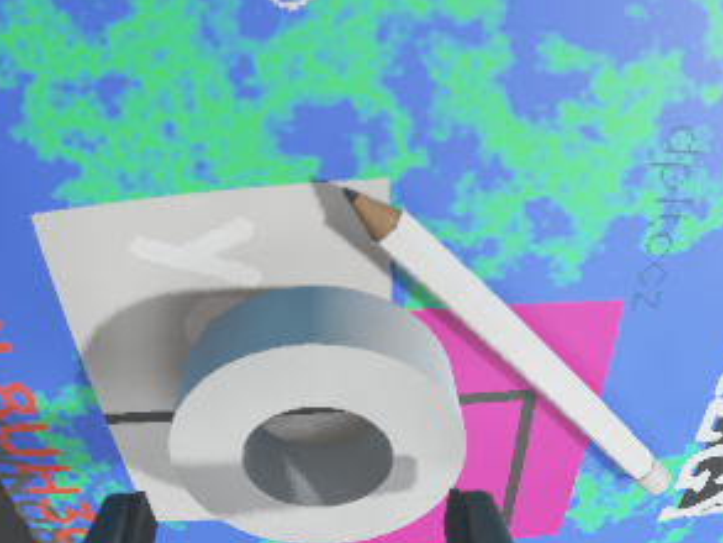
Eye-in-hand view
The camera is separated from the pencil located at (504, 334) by 13 cm.
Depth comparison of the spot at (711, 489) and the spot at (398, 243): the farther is the spot at (711, 489).
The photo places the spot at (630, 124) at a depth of 11 cm.
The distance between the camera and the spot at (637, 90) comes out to 11 cm.
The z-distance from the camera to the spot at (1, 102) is 11 cm.
